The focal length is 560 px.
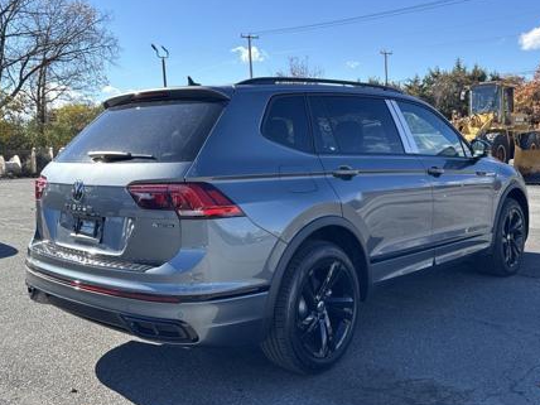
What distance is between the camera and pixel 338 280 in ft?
12.4

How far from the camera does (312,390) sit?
3441mm

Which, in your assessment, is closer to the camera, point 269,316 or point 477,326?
point 269,316

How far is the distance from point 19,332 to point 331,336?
8.29 ft

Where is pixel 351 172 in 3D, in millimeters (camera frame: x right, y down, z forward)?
(556, -208, 3838)

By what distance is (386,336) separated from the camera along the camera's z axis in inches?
169

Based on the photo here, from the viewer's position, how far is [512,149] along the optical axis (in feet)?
67.4

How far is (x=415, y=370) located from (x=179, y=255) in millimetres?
1765

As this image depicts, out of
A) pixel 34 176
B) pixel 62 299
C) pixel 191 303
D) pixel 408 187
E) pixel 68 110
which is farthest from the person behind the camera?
pixel 68 110

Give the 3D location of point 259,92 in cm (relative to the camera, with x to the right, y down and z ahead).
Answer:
(-7, -70, 356)

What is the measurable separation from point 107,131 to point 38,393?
1678mm

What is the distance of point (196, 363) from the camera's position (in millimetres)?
3871

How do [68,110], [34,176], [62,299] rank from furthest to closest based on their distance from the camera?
[68,110], [34,176], [62,299]

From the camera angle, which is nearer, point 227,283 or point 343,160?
point 227,283

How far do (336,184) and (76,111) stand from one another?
42.2 meters

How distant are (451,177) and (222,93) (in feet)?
8.02

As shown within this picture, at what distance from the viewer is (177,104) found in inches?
138

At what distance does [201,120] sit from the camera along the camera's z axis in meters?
3.29

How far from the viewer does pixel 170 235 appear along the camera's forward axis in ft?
9.94

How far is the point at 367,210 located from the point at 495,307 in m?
1.83

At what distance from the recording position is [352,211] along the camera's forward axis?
3803 millimetres

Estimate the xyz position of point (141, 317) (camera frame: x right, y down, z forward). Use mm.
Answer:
(-691, 618, 3076)

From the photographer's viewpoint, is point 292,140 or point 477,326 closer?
point 292,140
